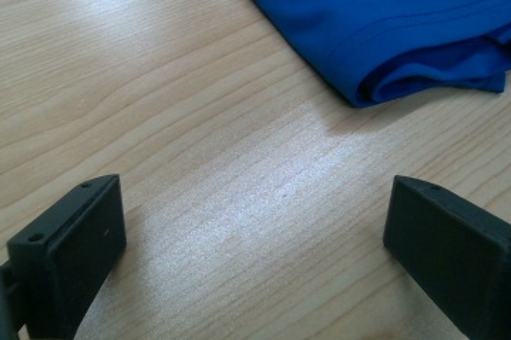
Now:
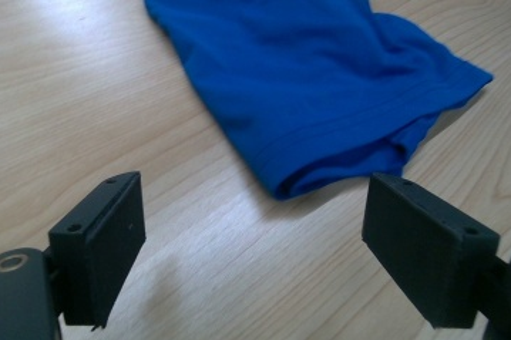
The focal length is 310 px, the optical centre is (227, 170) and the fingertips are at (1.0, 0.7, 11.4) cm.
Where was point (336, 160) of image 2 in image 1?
[428, 56]
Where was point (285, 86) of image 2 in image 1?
out of view
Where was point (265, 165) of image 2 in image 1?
[342, 63]
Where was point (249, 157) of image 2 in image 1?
[318, 62]
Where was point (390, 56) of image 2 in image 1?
out of view
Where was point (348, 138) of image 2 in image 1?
[445, 32]
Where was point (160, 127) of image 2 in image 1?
[213, 33]
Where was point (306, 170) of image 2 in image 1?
[393, 64]
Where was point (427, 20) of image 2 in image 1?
out of view
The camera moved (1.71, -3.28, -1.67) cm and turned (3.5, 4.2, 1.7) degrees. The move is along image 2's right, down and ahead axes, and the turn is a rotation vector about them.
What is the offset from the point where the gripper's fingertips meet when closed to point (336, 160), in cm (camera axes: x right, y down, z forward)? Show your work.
Same point in image 1: (428, 56)
Lens distortion: small
Corrected for the turn = (428, 56) rotated by (-3.5, -4.2, -1.7) degrees = (391, 76)
Parallax in y = 76 − 160 = -84 px
Pixels from centre = 76 − 170 = -94 px
Depth = (focal length × move down − pixels from centre × move ahead) / parallax = (310 × (-3.28) − (-94) × (-1.67)) / (-84) = (-1016.8 − 156.98) / (-84) = -1173.78 / (-84) = 14.0 cm
Right of the camera = (x − centre x) × depth / focal length = (336 − 227) × 14.0 / 310 = 4.9 cm
Down from the camera = (y − centre y) × depth / focal length = (160 − 170) × 14.0 / 310 = -0.5 cm
From the fingertips = (right, down, depth) − fingertips = (4.9, -0.5, 14.0) − (1.0, 0.7, 11.4) = (3.9, -1.2, 2.6) cm
Between the fingers? no
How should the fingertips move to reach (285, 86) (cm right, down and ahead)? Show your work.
Same point in image 1: out of view, so can't triangulate
Estimated depth ≈ 17.7 cm
Right of the camera = (x − centre x) × depth / focal length = (285 − 227) × 17.7 / 310 = 3.3 cm
Down from the camera = (y − centre y) × depth / focal length = (86 − 170) × 17.7 / 310 = -4.8 cm
From the fingertips = (right, down, depth) − fingertips = (3.3, -4.8, 17.7) − (1.0, 0.7, 11.4) = (2.3, -5.5, 6.3) cm
Between the fingers? no
